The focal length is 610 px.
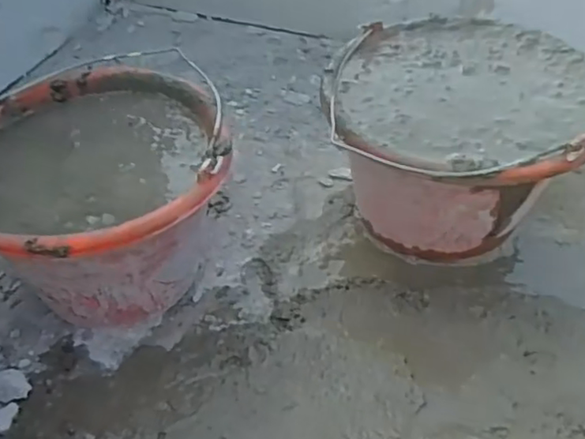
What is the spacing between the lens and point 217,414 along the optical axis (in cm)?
49.4

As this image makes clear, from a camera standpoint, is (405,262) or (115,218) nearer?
(115,218)

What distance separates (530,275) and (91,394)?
418 millimetres

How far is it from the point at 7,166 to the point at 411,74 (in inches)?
15.05

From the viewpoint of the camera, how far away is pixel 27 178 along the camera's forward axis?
0.52 m

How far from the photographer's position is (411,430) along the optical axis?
478mm

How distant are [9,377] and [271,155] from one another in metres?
0.39

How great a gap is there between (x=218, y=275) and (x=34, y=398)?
0.20m

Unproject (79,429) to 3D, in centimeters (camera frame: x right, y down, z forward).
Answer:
(-17.4, 17.1, 49.0)

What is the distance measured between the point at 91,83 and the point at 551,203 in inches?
19.71

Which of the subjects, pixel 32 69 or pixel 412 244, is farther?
pixel 32 69

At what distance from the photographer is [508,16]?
81.4 cm

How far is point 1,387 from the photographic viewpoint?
0.52m

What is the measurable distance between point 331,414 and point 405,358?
84mm

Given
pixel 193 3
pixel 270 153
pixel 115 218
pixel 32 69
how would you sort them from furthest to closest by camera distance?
1. pixel 193 3
2. pixel 32 69
3. pixel 270 153
4. pixel 115 218

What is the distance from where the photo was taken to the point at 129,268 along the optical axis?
49.1cm

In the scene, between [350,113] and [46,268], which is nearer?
[46,268]

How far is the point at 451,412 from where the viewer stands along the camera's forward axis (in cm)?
48.9

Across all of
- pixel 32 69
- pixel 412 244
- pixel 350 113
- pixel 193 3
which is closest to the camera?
pixel 350 113

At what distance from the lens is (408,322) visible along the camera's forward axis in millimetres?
557

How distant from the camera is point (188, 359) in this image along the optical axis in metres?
0.53

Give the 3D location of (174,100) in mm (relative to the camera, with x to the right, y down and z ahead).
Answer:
(-113, -115, 584)

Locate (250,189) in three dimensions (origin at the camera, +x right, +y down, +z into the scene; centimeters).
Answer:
(-4.9, -3.4, 71.1)
